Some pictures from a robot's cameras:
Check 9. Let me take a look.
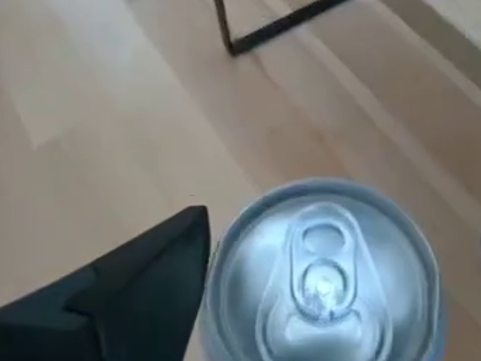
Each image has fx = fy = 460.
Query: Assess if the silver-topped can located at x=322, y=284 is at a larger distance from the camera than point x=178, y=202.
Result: no
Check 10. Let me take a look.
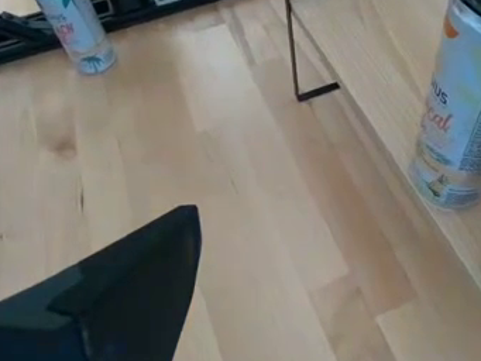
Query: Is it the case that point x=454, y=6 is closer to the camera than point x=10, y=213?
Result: yes
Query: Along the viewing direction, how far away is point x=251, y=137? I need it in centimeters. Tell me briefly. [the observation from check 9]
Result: Maybe 27.3 cm.
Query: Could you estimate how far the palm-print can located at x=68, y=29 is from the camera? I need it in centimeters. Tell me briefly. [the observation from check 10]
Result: Roughly 59.6 cm.
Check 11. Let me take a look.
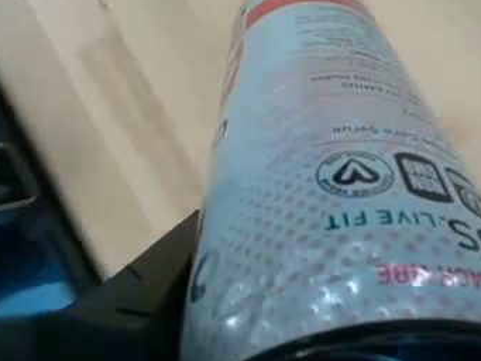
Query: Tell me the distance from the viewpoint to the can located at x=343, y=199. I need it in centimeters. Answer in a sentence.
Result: Its depth is about 6.6 cm.
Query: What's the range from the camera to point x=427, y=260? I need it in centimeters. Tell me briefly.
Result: Approximately 5.7 cm.
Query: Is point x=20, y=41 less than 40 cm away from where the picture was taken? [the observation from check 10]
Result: no
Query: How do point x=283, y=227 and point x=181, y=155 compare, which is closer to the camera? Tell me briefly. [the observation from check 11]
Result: Point x=283, y=227.
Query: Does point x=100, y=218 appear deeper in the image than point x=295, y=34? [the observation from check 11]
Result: yes
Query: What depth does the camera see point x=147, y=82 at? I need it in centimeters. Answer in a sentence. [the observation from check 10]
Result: It's 63.9 cm away.
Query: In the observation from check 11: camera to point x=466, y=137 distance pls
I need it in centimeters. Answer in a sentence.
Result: I'd say 25.4 cm.
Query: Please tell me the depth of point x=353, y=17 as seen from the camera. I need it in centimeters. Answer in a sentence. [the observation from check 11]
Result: It's roughly 12.6 cm from the lens.
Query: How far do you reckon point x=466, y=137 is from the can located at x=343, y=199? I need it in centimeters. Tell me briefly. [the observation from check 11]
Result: About 22.4 cm.
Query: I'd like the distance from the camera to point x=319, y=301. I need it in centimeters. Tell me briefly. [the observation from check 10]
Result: 43.2 cm, roughly.
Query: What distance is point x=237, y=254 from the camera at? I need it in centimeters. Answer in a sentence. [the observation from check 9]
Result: The depth is 11.3 cm.
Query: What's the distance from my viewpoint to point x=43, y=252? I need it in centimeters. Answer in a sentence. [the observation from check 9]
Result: Point x=43, y=252 sits about 25.7 cm away.
